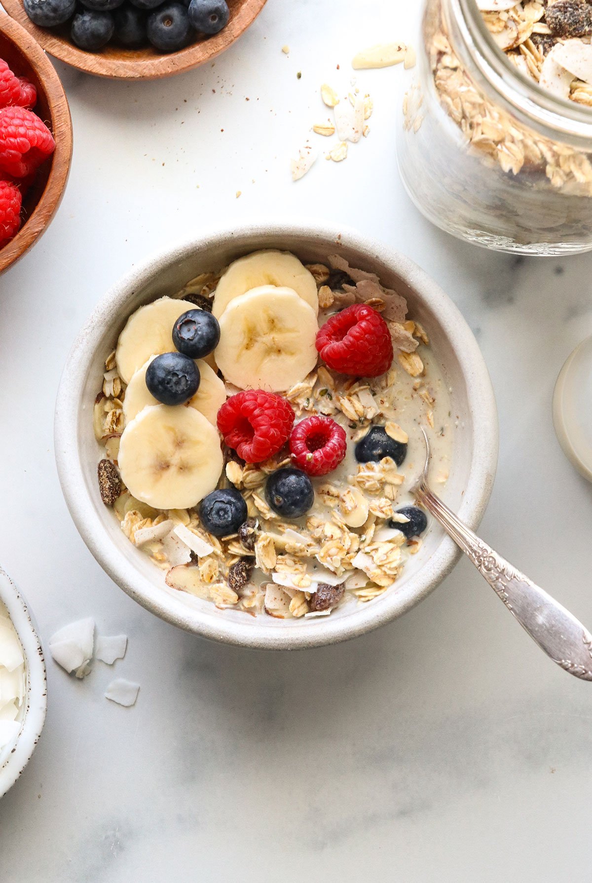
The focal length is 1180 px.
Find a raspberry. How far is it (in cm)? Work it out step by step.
Location: (356, 342)
Endpoints: (322, 326), (391, 359)
Size in the image = √((391 − 322)² + (359 − 326)²) = 76 px
Actual size ≈ 2.4 cm
Depth = focal length × actual size / size in the image = 1180 × 2.4 / 76 = 37.3 cm
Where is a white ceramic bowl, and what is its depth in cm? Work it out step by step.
Location: (168, 282)
Endpoints: (58, 462), (493, 403)
Size in the image = √((493 − 58)² + (462 − 403)²) = 439 px
Actual size ≈ 13.4 cm
Depth = focal length × actual size / size in the image = 1180 × 13.4 / 439 = 36.0 cm
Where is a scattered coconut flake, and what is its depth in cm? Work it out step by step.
Location: (379, 55)
Endpoints: (351, 62), (405, 50)
Size in the image = √((405 − 351)² + (62 − 50)²) = 55 px
Actual size ≈ 1.9 cm
Depth = focal length × actual size / size in the image = 1180 × 1.9 / 55 = 40.8 cm
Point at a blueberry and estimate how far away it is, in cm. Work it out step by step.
Location: (172, 378)
Endpoints: (146, 374), (199, 382)
Size in the image = √((199 − 146)² + (382 − 374)²) = 54 px
Actual size ≈ 1.6 cm
Depth = focal length × actual size / size in the image = 1180 × 1.6 / 54 = 35.0 cm
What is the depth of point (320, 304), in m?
0.384
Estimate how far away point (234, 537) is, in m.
0.373
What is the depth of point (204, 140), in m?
0.401
